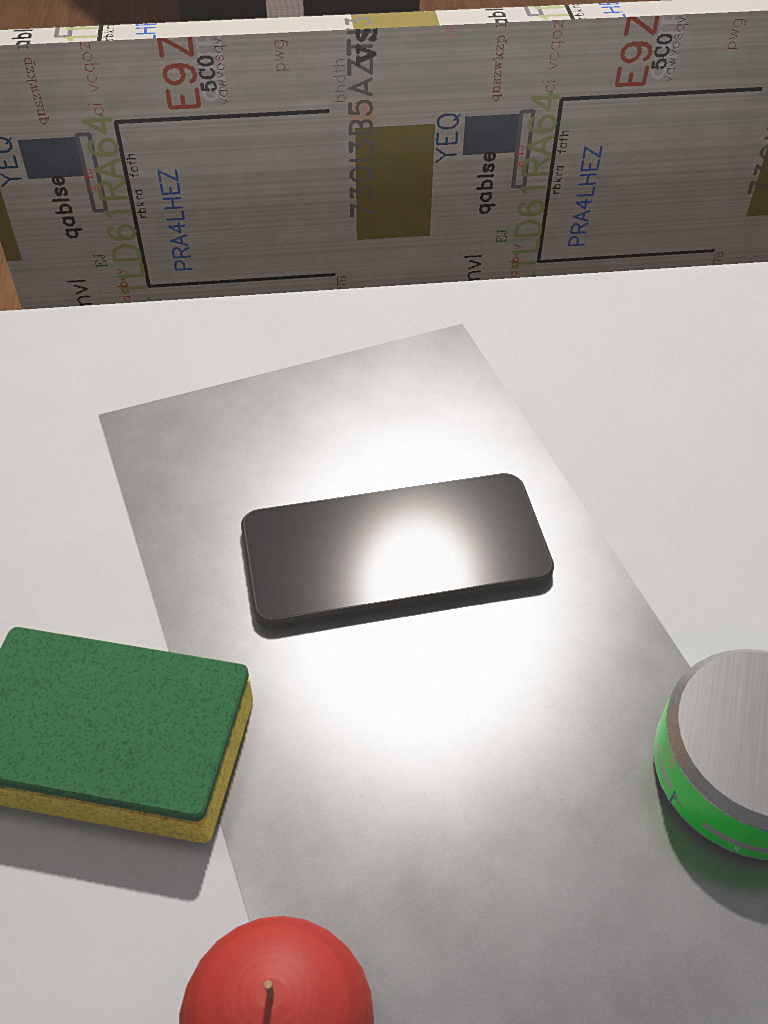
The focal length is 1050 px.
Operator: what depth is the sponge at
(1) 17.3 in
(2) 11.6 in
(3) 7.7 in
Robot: (1) 17.3 in
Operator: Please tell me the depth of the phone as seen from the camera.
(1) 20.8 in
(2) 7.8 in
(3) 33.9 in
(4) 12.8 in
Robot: (1) 20.8 in
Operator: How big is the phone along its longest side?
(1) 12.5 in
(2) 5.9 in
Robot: (2) 5.9 in
